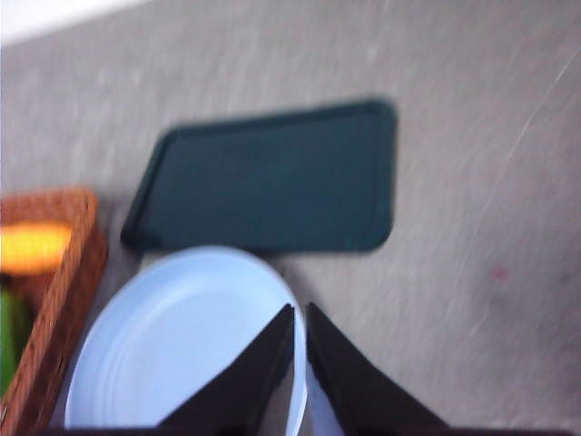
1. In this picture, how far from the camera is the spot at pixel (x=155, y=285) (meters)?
0.36 meters
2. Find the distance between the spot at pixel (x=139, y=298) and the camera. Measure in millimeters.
358 millimeters
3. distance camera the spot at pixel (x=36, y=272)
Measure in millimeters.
428 millimeters
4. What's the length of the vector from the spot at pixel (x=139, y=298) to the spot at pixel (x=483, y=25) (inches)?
16 inches
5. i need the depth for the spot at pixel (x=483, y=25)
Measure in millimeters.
398 millimeters
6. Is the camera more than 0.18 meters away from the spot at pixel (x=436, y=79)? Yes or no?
Yes
